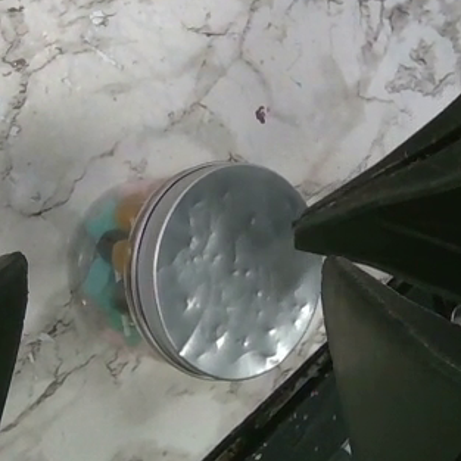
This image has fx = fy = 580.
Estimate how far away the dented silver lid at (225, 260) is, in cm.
21.3
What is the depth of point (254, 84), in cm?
32.0
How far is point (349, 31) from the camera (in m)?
0.373
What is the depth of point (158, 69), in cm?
28.2
